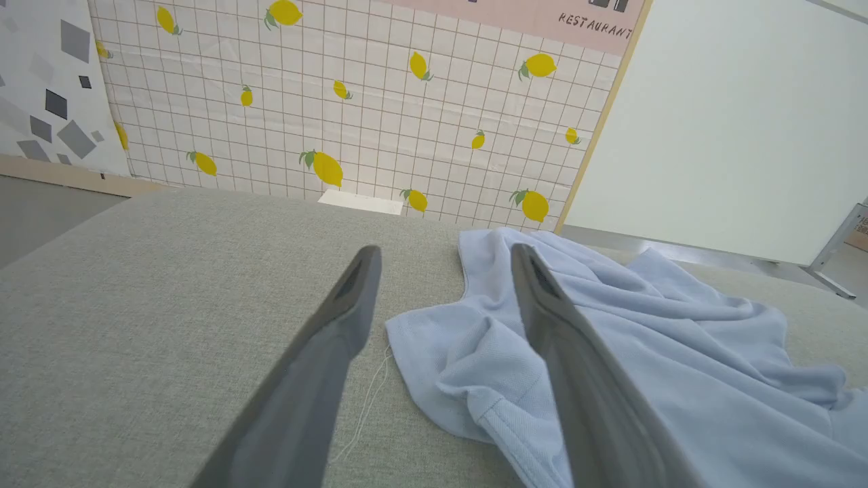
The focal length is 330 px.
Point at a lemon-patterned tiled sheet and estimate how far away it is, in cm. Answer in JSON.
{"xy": [287, 99], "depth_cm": 82.9}
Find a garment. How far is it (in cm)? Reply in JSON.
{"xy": [763, 417], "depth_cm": 20.6}
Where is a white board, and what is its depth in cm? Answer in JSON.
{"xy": [727, 167], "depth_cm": 105.5}
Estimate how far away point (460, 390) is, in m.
0.190
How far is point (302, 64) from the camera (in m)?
0.787
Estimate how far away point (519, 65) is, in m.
0.778
